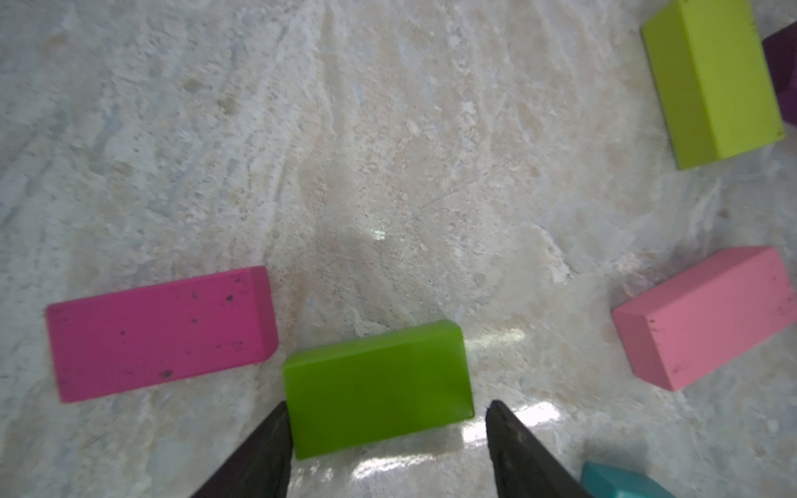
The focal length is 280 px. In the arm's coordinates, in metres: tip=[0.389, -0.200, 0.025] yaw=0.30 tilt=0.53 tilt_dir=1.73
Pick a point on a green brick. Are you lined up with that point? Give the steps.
Green brick: at (369, 389)
Going straight down, the gripper lands at: (392, 411)
Error right in the picture ≈ -0.008 m
Error up in the picture ≈ 0.009 m
Picture right, in the arm's axes = (cos(yaw), sin(yaw)) = (cos(0.30), sin(0.30)) = (0.955, 0.296)
Picture up, in the arm's axes = (-sin(yaw), cos(yaw)) = (-0.296, 0.955)
Move = error right * picture right + error up * picture up = -0.008 * (0.955, 0.296) + 0.009 * (-0.296, 0.955) = (-0.010, 0.006) m
New position = tip + move = (0.389, -0.200) + (-0.010, 0.006) = (0.379, -0.194) m
Length of the move = sqrt((-0.010)^2 + 0.006^2) = 0.012 m
Lined up (within 0.02 m)? 0.012 < 0.02, so yes
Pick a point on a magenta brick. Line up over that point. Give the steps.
Magenta brick: at (147, 336)
Going straight down, the gripper lands at: (392, 411)
Error right in the picture ≈ -0.075 m
Error up in the picture ≈ 0.026 m
Picture right, in the arm's axes = (cos(yaw), sin(yaw)) = (cos(0.30), sin(0.30)) = (0.955, 0.296)
Picture up, in the arm's axes = (-sin(yaw), cos(yaw)) = (-0.296, 0.955)
Move = error right * picture right + error up * picture up = -0.075 * (0.955, 0.296) + 0.026 * (-0.296, 0.955) = (-0.079, 0.003) m
New position = tip + move = (0.389, -0.200) + (-0.079, 0.003) = (0.310, -0.197) m
Length of the move = sqrt((-0.079)^2 + 0.003^2) = 0.079 m
Lined up already (within 0.02 m)? 0.079 >= 0.02, so no
